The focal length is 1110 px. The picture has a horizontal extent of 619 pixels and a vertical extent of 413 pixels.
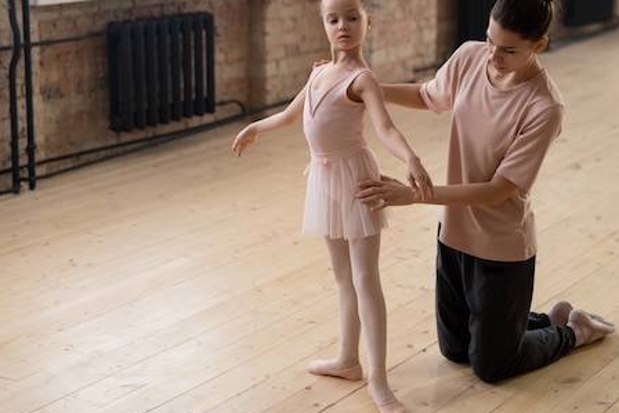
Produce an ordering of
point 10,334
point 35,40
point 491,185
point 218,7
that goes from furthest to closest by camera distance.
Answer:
point 218,7
point 35,40
point 10,334
point 491,185

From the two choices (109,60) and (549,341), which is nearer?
(549,341)

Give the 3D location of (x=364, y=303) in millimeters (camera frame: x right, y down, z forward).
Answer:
(154, 272, 3128)

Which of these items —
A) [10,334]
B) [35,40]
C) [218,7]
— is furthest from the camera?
[218,7]

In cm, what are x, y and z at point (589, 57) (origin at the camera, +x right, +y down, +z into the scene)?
(240, -128, 945)

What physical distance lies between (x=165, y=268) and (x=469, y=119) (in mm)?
1692

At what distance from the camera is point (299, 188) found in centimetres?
556

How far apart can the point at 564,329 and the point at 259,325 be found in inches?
40.7

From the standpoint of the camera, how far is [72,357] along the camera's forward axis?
3599 millimetres

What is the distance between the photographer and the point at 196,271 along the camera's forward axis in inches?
173

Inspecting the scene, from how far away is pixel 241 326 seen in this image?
151 inches

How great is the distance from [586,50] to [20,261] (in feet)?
21.8

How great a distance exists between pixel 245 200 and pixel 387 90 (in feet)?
7.19

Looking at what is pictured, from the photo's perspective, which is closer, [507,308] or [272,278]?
[507,308]

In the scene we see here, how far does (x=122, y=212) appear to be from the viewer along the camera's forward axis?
5.18 m

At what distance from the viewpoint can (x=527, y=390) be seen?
11.0 feet

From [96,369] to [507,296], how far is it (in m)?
1.30

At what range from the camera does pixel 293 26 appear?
720 cm

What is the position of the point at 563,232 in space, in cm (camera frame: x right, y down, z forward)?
(111, 11, 484)

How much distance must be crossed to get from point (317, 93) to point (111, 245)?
1.92 m

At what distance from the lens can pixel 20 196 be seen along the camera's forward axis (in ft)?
17.7

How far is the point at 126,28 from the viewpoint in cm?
597

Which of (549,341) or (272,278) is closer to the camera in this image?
(549,341)
